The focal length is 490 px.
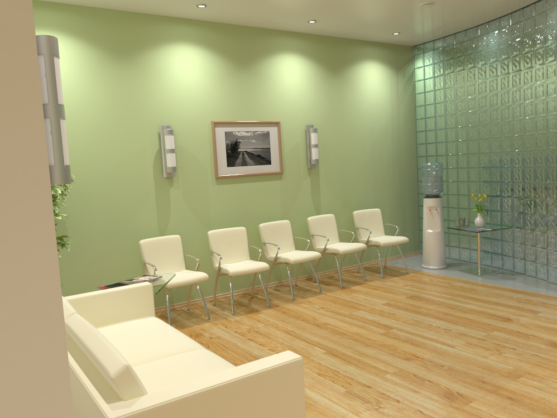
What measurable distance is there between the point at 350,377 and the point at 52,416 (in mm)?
2774

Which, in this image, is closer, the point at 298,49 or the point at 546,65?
the point at 546,65

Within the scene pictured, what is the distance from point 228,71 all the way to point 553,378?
15.2ft

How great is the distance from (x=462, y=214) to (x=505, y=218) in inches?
31.0

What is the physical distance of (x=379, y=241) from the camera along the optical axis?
6669 millimetres

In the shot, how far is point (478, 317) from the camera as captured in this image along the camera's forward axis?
4.86 meters

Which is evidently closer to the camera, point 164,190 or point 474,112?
point 164,190

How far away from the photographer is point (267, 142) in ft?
21.1

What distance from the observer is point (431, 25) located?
6.69 meters

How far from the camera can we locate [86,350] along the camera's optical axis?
220 centimetres

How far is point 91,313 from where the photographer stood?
11.9 feet

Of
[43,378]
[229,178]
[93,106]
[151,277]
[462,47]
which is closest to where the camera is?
[43,378]

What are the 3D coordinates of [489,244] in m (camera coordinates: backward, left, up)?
(-6.98, -2.97, -0.50)

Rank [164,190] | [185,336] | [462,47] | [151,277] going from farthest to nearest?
[462,47]
[164,190]
[151,277]
[185,336]

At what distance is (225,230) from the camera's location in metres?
5.93

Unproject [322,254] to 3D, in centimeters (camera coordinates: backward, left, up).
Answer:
(-648, -57, -59)

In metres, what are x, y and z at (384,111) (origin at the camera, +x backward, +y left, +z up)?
(-7.59, -1.62, 1.49)

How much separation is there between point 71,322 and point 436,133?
6435 mm

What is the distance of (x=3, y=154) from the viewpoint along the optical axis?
1.18 meters

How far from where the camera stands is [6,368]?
1197 mm

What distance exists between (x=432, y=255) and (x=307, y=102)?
9.15 feet

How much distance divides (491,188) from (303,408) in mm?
5524

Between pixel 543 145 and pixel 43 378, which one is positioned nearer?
pixel 43 378
